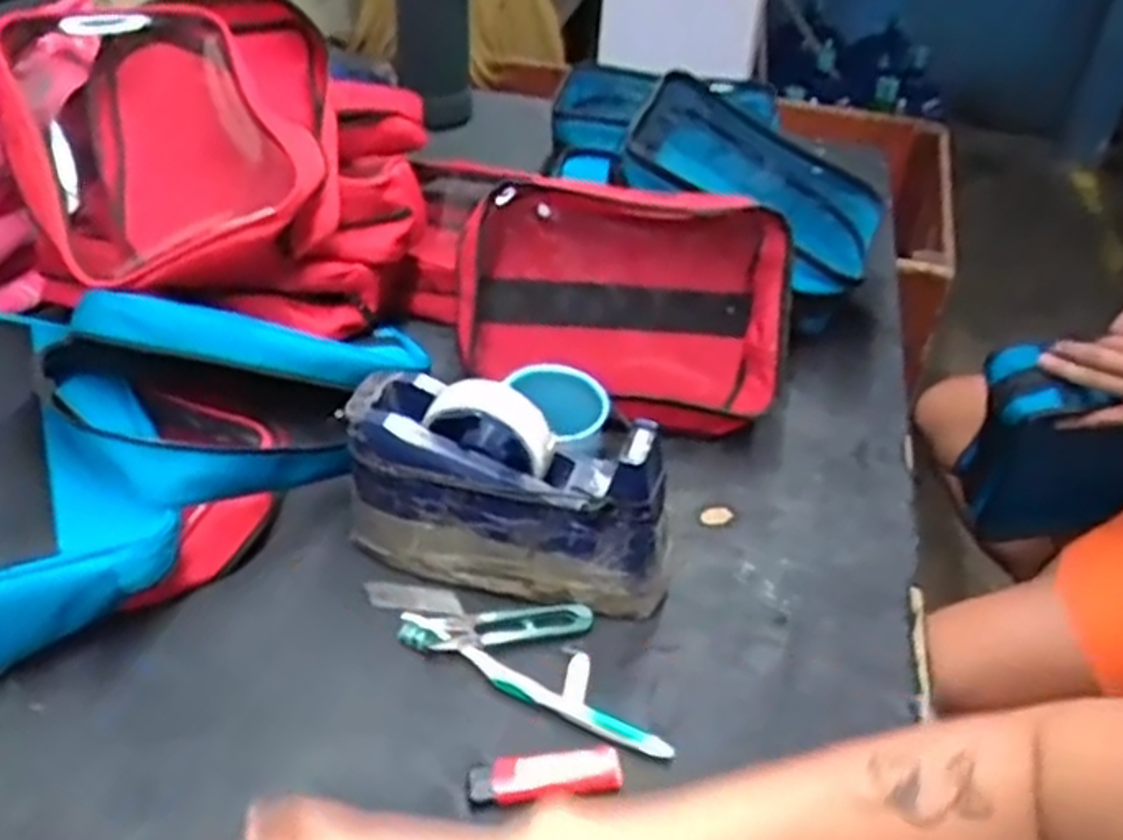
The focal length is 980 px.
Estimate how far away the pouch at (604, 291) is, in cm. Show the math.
Edges: (456, 305), (788, 305)
Actual size across the line of sight ≈ 25.5 cm
Apparent size = 788 - 456 = 332 px
Distance from the camera = focal length × actual size / apparent size = 980 × 25.5 / 332 = 75.3 cm
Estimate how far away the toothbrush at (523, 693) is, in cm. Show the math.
Edges: (402, 625), (673, 758)
Actual size across the line of sight ≈ 17.5 cm
Apparent size = √((673 - 402)² + (758 - 625)²) = 302 px
Distance from the camera = focal length × actual size / apparent size = 980 × 17.5 / 302 = 56.8 cm
